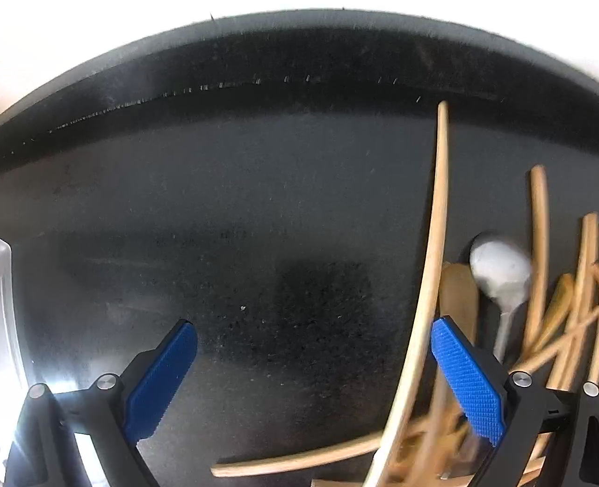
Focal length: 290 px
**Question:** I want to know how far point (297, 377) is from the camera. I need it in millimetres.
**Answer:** I'd say 120 mm.

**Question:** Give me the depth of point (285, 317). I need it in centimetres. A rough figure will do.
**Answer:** Close to 12 cm.

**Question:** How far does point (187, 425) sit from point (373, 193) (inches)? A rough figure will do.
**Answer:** My estimate is 6 in.

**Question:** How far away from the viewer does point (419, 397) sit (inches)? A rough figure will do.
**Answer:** Maybe 5 in.

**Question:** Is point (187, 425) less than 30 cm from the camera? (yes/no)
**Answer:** yes

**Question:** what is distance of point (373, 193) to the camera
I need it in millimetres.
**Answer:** 130 mm or so.

